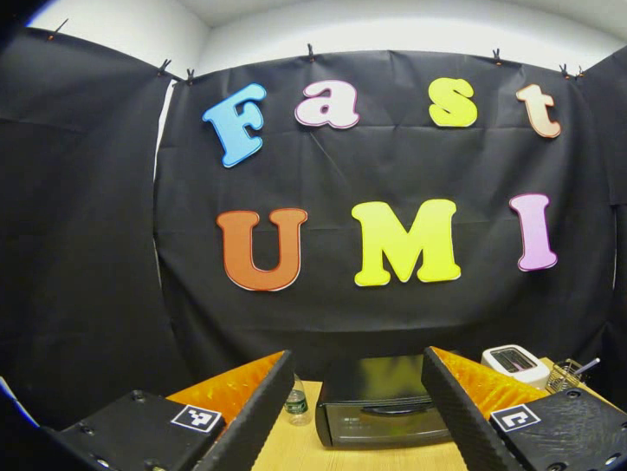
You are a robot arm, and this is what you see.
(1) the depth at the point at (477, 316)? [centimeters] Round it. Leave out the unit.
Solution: 72
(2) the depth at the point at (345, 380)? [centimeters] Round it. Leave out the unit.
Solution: 49
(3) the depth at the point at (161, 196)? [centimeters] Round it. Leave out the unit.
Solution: 91
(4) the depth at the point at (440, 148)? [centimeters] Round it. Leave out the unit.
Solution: 81
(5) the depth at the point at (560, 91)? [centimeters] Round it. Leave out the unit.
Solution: 67
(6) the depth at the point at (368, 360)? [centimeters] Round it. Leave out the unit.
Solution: 58
